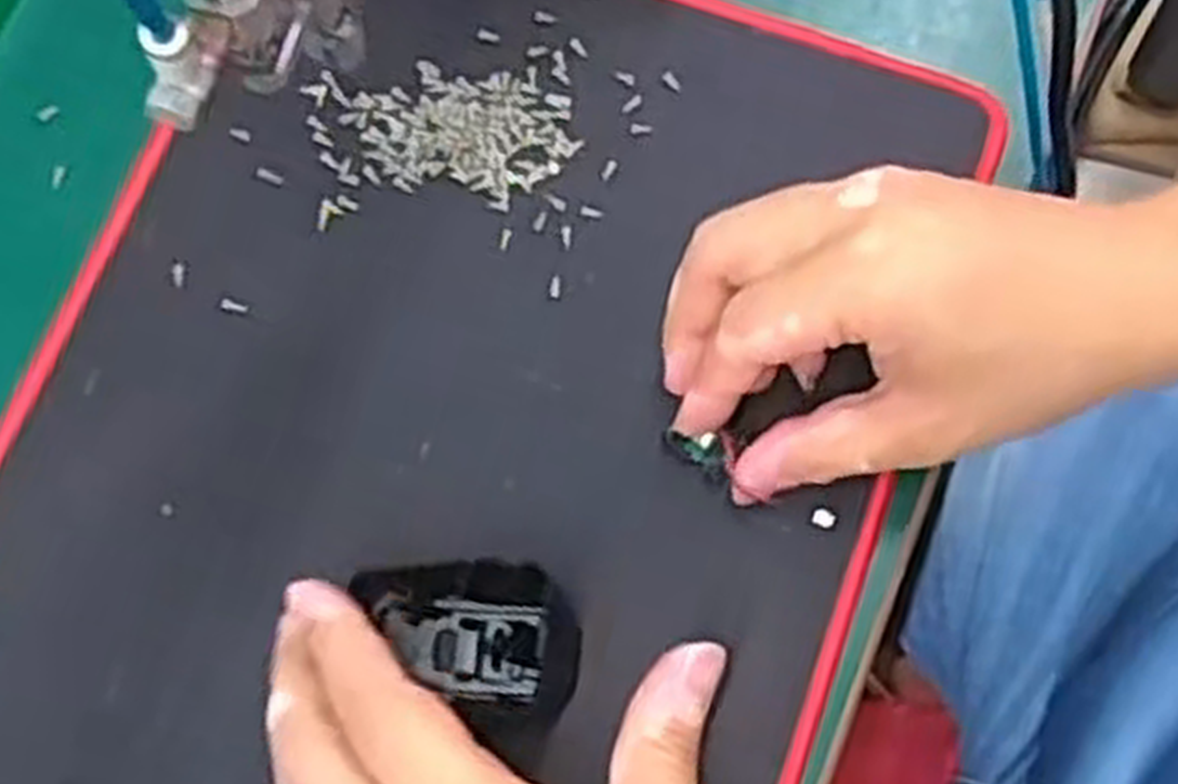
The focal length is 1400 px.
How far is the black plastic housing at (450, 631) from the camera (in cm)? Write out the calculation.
Opposite edges: (350, 596), (576, 619)
True size ≈ 6.8 cm
Apparent size = √((576 - 350)² + (619 - 596)²) = 227 px
Distance = focal length · true size / apparent size = 1400 · 6.8 / 227 = 41.9 cm
